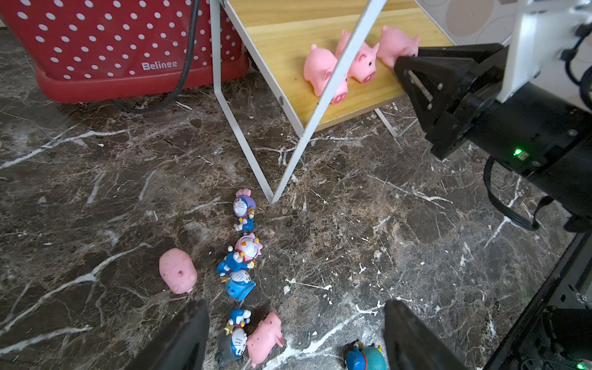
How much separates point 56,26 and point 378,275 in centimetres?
46.8

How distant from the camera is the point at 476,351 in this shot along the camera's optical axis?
33.6 centimetres

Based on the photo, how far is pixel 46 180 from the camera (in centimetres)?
27.2

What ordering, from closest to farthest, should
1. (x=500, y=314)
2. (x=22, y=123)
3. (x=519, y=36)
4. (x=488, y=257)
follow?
1. (x=519, y=36)
2. (x=22, y=123)
3. (x=500, y=314)
4. (x=488, y=257)

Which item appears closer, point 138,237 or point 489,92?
point 489,92

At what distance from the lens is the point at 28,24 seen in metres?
0.223

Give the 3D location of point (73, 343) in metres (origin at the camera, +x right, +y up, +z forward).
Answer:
(-0.216, -0.143, 0.227)

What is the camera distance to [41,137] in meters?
0.288

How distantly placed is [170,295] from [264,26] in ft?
0.950

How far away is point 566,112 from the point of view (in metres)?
0.168

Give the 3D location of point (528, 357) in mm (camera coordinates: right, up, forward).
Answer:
(333, -232, 341)

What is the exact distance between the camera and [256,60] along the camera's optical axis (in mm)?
220

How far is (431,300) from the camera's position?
1.137 ft

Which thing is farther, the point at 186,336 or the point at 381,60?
the point at 381,60

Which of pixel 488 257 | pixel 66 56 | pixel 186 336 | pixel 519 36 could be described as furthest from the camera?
pixel 488 257

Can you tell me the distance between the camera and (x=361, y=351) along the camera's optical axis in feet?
0.936

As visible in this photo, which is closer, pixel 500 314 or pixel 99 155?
pixel 99 155

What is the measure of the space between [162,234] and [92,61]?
0.212 m

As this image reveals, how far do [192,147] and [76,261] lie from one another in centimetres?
17.7

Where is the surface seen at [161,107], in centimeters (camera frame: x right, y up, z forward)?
(-20.1, 10.9, 34.5)

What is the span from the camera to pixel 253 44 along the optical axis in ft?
0.720

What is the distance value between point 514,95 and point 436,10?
0.631 meters

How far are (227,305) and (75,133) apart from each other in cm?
28.6
